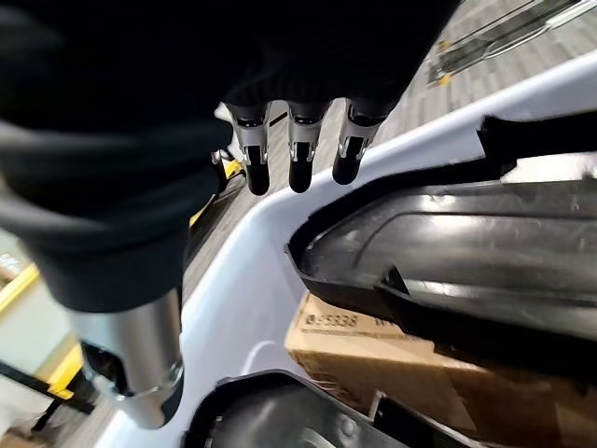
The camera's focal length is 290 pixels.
The surface at (83, 306) — depth (mm)? -> approximately 60 mm
Measure the straight-line distance from the surface at (121, 307) to the surface at (473, 311). (in mm) -> approximately 123 mm
Would you say the surface at (561, 247) or the surface at (187, 184) is farther from the camera? -> the surface at (561, 247)
Tell me how far into the scene the surface at (520, 252) sits, measured from the camera. (in mm) -> approximately 129 mm
How far is the surface at (121, 307) from where the picture was taken (mm)? -> approximately 62 mm
Taking 70 mm as the threshold, is the surface at (431, 347) beyond it from the camera? Reply YES or NO. -> YES
The surface at (187, 184) to the surface at (561, 247), how far (mm)? -> approximately 149 mm
Estimate how far from the lens the surface at (473, 311) is. (in mm) -> approximately 117 mm
